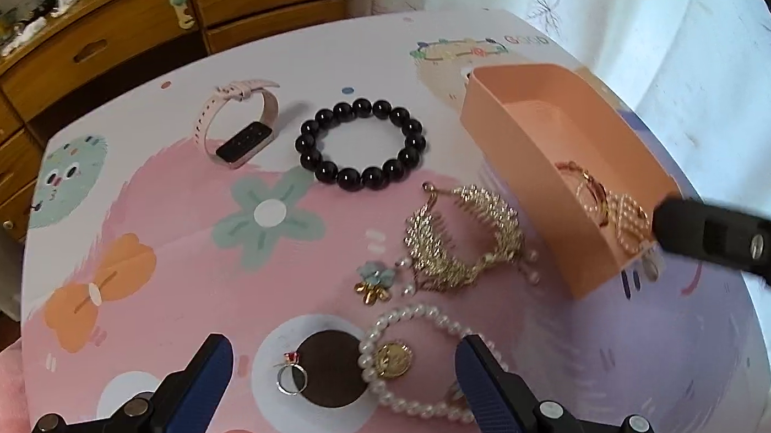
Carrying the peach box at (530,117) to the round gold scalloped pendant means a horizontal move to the left in the frame.
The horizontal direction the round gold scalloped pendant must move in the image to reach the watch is left.
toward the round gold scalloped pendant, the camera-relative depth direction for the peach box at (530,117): closer
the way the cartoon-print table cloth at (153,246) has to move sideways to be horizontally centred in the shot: right.
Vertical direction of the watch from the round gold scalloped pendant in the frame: up
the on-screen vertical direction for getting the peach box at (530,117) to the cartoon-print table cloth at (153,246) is down
